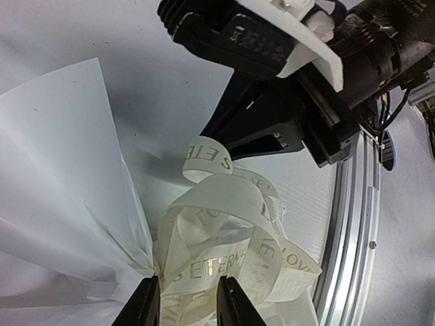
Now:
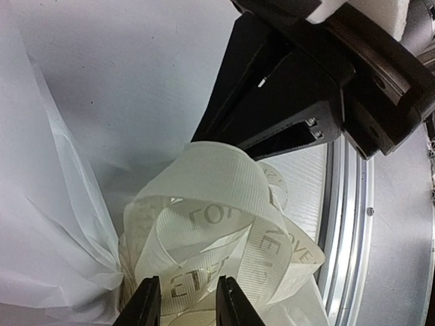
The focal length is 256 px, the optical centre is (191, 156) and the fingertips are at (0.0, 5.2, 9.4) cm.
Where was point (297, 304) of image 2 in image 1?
[293, 316]
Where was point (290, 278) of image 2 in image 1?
[285, 280]
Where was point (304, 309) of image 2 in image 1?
[299, 320]
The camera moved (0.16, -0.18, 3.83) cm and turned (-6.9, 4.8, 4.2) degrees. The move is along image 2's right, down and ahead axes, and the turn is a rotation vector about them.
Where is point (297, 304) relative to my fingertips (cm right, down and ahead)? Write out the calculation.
In image 1: (293, 316)
Lens distortion: too large to triangulate
Depth ≈ 14.0 cm
Right of the camera ≈ 7.0 cm
Down from the camera ≈ 9.8 cm
Offset = (right, down, depth) − fingertips = (7.0, 9.8, 14.0) − (0.0, 5.2, 9.4) = (7.0, 4.6, 4.6) cm
Would closing now pinch that exact spot? no
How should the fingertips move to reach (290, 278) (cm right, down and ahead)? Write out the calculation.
In image 1: (285, 280)
Lens distortion: too large to triangulate
Depth ≈ 11.1 cm
Right of the camera ≈ 4.9 cm
Down from the camera ≈ 6.0 cm
Offset = (right, down, depth) − fingertips = (4.9, 6.0, 11.1) − (0.0, 5.2, 9.4) = (4.9, 0.8, 1.7) cm
Would closing now pinch that exact spot? maybe
